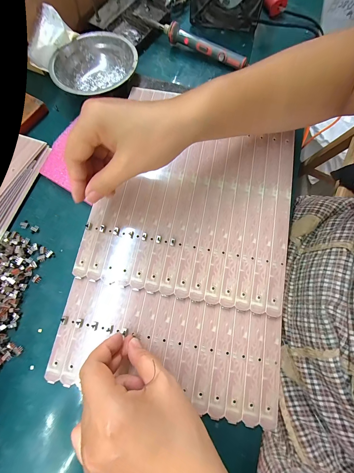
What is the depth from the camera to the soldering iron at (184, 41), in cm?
36.6
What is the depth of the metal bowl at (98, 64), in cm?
34.5
